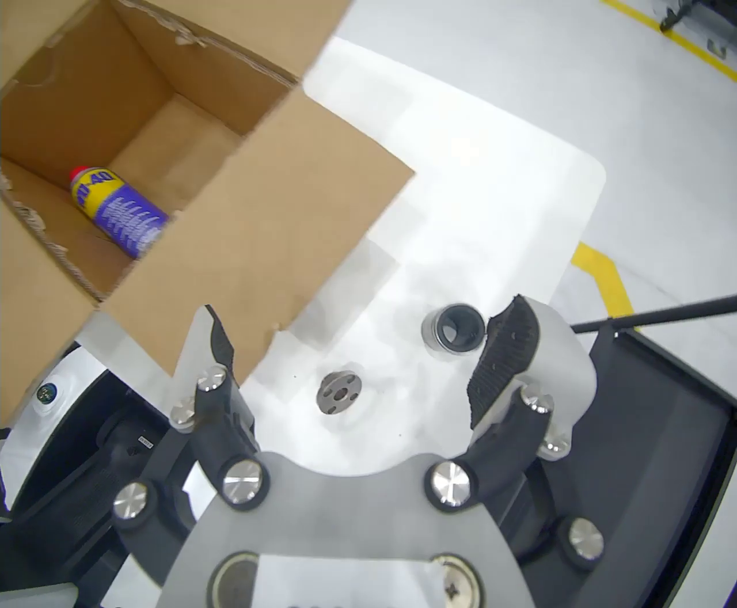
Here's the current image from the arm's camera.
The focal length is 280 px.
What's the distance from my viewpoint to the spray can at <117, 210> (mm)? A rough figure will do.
309

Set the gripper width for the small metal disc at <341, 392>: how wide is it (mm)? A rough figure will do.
42

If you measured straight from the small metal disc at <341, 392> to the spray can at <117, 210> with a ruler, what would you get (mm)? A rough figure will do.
337

